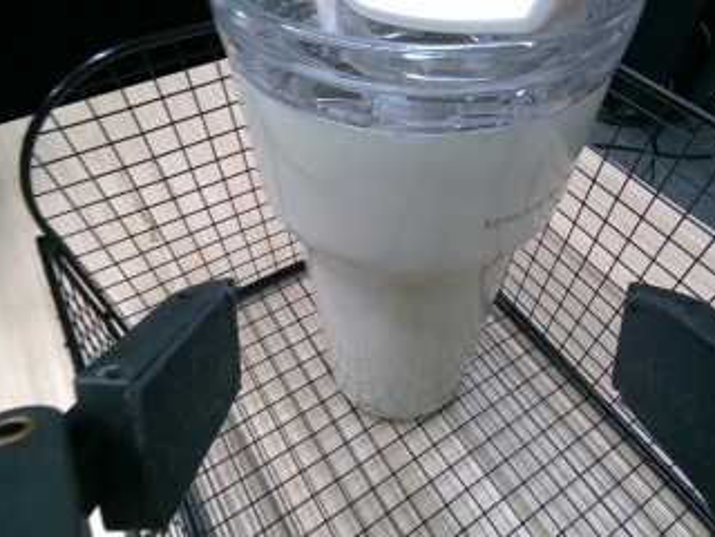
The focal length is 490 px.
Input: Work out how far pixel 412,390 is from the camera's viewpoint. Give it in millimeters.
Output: 218mm
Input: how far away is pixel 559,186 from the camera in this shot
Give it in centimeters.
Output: 12.8cm
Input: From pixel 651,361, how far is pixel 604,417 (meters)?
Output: 0.201m
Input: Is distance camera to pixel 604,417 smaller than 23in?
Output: Yes
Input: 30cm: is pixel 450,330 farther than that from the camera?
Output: No
